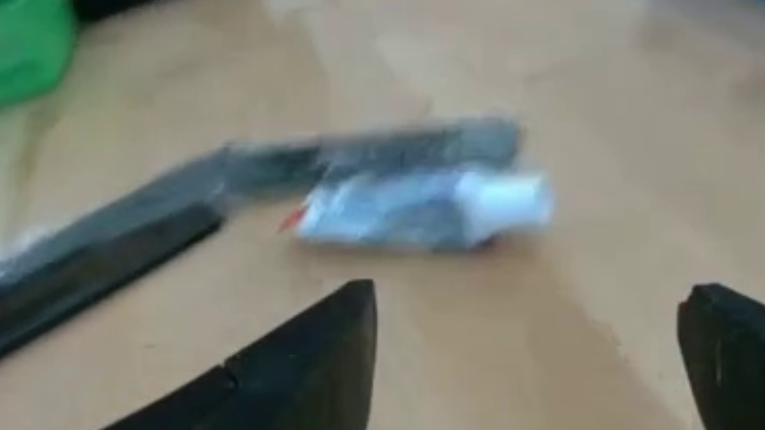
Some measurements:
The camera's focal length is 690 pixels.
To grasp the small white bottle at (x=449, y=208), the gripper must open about 2.7 centimetres.
